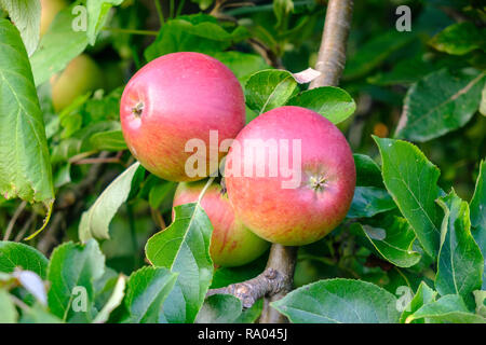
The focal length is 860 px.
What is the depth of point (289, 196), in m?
0.459
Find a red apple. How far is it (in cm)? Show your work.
Pixel: (305, 189)
Edge pixels: (289, 107), (292, 245)
Span in the image = sqrt((292 - 289)**2 + (245 - 107)**2) = 138 px
Real span ~ 7.5 cm
Distance from the camera = focal length * real span / span in the image = 860 * 7.5 / 138 = 46.7 cm
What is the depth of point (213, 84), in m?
0.487
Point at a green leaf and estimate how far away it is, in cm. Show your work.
Pixel: (339, 303)
Edge pixels: (272, 303), (395, 304)
Span in the image = sqrt((395 - 272)**2 + (304 - 303)**2) = 123 px
Real span ~ 6.4 cm
Distance from the camera = focal length * real span / span in the image = 860 * 6.4 / 123 = 44.7 cm
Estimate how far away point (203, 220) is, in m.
0.492
